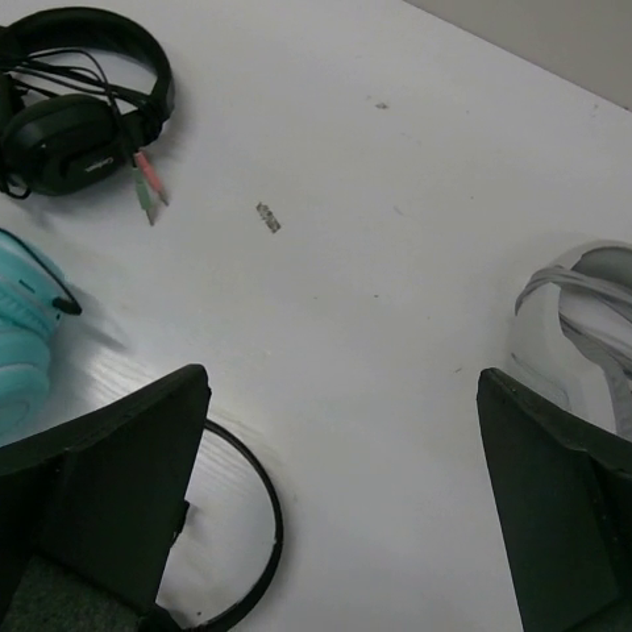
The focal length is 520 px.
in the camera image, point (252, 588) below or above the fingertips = Below.
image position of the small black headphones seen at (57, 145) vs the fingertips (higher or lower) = Higher.
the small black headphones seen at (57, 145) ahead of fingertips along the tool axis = 25.0cm.
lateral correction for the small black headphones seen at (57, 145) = Left.
